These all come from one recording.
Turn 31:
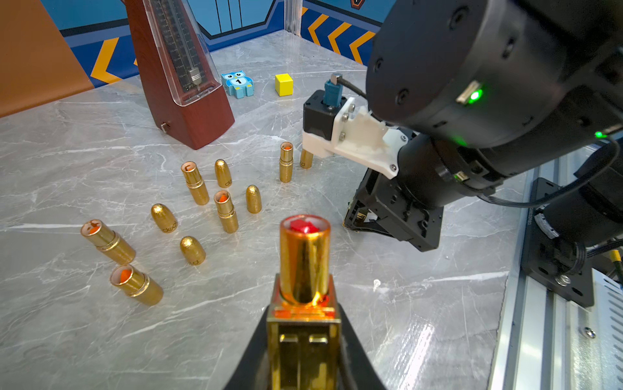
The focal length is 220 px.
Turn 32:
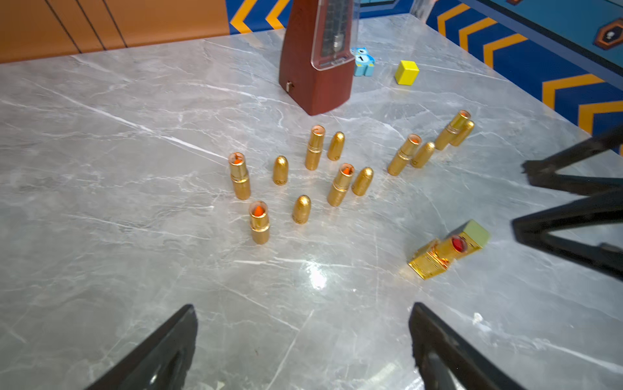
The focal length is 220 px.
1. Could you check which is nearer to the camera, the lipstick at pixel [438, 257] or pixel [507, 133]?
lipstick at pixel [438, 257]
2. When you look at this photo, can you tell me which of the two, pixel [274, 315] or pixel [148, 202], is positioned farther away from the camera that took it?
pixel [148, 202]
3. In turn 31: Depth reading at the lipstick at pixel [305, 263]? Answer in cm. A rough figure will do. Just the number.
7
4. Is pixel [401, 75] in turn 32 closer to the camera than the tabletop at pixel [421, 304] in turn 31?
No.
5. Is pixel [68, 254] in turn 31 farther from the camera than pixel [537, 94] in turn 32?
No.
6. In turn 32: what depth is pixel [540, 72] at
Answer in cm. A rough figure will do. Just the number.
51
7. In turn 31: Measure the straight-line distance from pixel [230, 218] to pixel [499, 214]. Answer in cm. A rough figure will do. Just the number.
38
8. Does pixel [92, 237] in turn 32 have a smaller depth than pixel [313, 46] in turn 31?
Yes.
